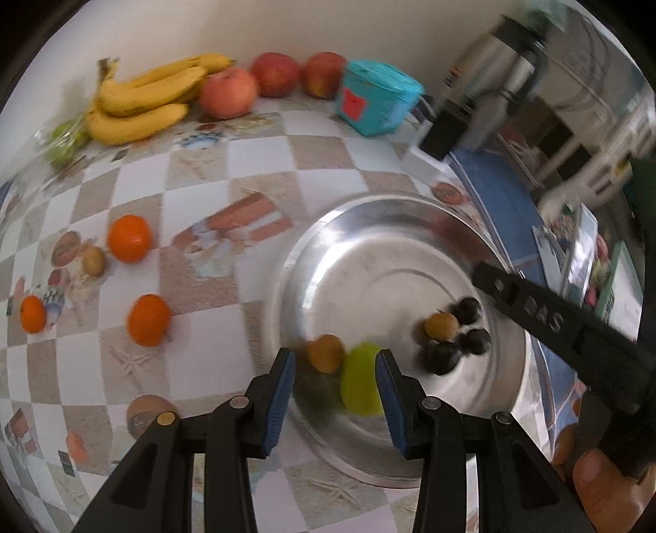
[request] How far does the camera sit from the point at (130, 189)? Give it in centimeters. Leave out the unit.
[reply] 18.0
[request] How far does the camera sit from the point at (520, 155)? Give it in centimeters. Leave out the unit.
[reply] 38.5
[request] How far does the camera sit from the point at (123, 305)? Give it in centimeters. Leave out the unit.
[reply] 15.1
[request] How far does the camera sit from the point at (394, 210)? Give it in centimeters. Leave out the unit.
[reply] 20.6
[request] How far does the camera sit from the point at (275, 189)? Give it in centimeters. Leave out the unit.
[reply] 21.4
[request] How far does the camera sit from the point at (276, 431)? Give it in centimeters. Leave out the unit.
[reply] 7.4
